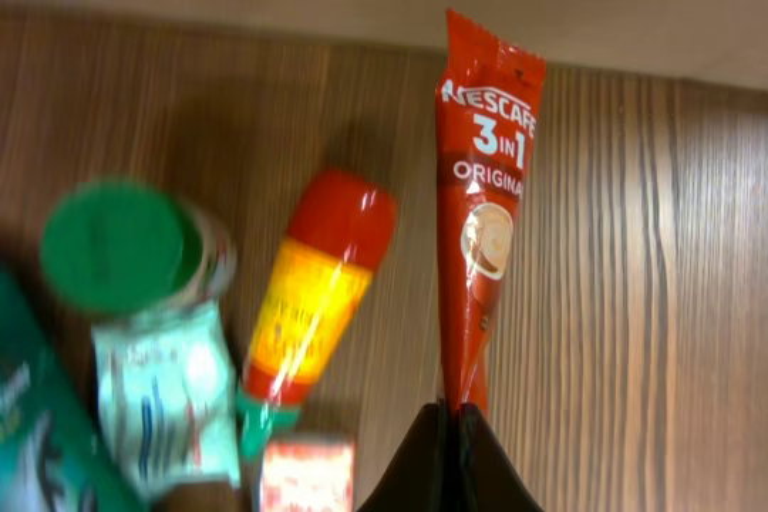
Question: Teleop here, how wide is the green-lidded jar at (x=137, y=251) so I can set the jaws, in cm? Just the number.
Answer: 6.3

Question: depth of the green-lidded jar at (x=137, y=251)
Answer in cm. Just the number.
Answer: 22.5

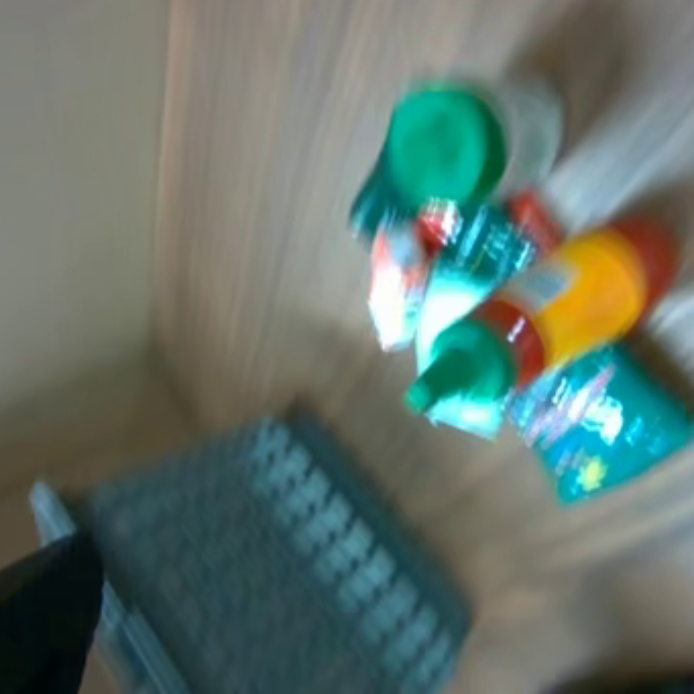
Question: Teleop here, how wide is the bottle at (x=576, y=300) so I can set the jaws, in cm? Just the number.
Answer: 4.5

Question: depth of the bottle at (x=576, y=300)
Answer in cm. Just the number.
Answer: 30.9

